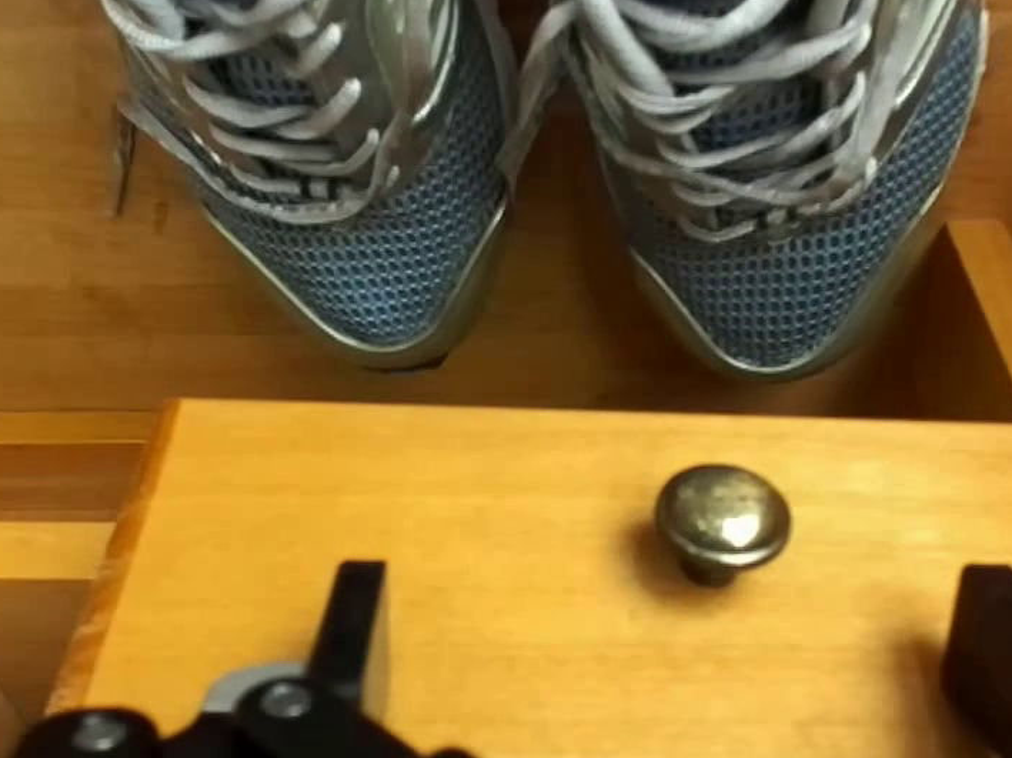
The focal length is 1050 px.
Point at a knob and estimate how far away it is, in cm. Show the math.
Position in the image: (722, 521)
Endpoints: (670, 544), (776, 489)
Size in the image = sqrt((776 - 670)^2 + (544 - 489)^2) = 119 px
Physical size: about 1.9 cm
Distance from the camera = focal length * physical size / size in the image = 1050 * 1.9 / 119 = 16.8 cm
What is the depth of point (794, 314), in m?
0.303
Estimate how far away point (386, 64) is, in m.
0.228
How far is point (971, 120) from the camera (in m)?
0.307
